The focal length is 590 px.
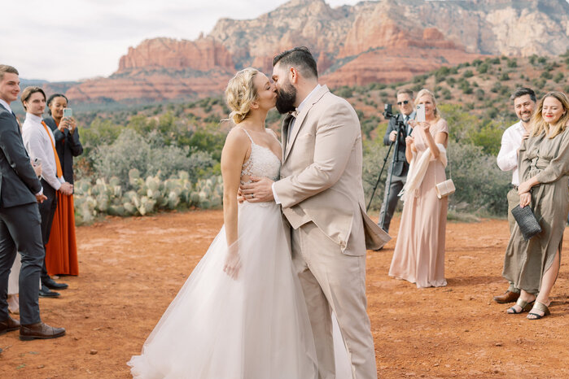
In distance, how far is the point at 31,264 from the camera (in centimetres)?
501

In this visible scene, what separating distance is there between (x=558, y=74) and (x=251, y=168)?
3501cm

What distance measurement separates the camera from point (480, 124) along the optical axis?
23280 millimetres

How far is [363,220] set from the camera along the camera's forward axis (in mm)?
3477

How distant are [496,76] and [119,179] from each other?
30.2 m

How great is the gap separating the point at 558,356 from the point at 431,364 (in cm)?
97

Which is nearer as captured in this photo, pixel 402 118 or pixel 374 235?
pixel 374 235

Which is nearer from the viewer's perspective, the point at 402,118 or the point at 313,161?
the point at 313,161

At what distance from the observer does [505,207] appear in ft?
45.1

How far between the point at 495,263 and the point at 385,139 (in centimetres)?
231

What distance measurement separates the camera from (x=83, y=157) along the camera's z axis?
1609cm

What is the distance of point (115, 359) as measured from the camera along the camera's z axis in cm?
471

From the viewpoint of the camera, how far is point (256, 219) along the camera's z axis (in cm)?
357

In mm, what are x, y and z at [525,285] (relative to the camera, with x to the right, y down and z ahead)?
(2344, 932, 5774)

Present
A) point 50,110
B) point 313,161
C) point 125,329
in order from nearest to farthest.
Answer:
1. point 313,161
2. point 125,329
3. point 50,110

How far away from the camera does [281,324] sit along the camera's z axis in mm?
3559

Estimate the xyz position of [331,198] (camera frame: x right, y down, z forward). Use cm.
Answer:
(26, 5, 325)

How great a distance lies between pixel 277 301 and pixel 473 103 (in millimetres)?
30891

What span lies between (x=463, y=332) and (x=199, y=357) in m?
2.69

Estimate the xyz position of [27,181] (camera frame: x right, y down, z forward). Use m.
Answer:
(-2.16, -0.06, 4.90)

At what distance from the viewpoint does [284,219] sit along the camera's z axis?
3.59 meters

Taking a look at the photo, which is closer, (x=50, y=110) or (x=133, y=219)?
(x=50, y=110)

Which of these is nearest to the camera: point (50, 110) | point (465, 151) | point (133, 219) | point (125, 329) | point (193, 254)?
point (125, 329)
